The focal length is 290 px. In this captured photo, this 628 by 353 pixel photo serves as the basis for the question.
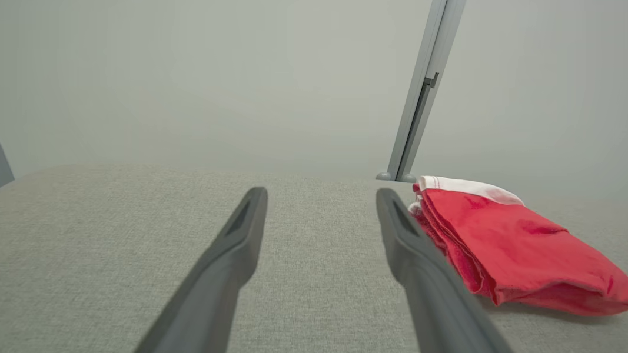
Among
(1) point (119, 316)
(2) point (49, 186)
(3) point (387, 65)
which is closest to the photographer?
(1) point (119, 316)

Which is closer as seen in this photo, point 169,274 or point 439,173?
point 169,274

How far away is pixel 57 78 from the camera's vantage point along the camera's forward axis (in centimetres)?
64.2

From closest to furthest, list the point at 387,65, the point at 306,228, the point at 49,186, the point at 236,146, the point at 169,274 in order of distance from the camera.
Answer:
the point at 169,274, the point at 306,228, the point at 49,186, the point at 387,65, the point at 236,146

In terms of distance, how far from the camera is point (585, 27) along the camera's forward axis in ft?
1.904

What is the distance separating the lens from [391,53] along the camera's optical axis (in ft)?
2.027

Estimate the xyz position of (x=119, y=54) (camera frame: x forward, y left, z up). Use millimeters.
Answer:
(620, 412, 260)

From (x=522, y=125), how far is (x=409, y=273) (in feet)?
2.677

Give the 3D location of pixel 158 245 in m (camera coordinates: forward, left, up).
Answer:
(0.271, 0.143, -0.064)

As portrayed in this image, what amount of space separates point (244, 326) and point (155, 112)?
62.4 cm

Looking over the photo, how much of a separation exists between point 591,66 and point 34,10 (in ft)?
4.033

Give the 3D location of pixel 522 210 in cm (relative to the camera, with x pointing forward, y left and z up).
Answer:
(30.9, -23.7, -3.8)

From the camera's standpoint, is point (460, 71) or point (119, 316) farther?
point (460, 71)

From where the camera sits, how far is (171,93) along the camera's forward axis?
0.659 metres

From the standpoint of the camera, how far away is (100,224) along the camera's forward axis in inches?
11.53

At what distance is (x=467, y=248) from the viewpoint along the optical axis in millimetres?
239

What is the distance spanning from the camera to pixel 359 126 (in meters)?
0.696

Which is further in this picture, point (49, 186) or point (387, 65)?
point (387, 65)

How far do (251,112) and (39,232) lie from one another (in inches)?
18.33

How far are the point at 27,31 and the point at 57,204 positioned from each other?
0.533m

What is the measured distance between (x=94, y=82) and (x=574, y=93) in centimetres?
112.6

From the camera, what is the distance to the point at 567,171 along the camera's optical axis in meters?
0.755

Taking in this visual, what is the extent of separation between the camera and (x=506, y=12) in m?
0.576
